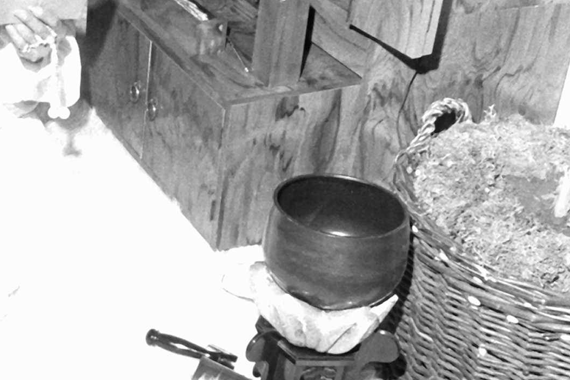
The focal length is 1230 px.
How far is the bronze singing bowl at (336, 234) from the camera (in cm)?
202.7
